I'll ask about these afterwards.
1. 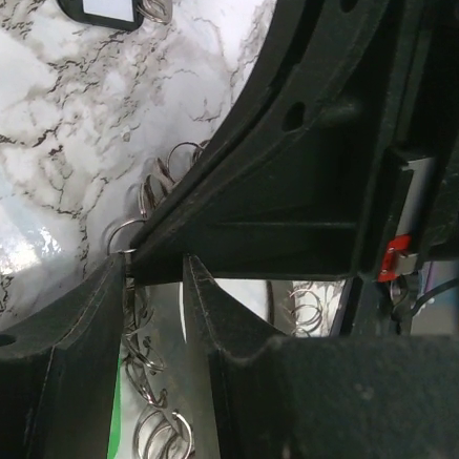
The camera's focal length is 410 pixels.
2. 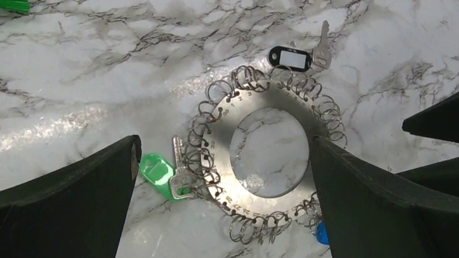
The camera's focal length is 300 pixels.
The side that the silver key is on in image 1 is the left.
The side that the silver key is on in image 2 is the right.
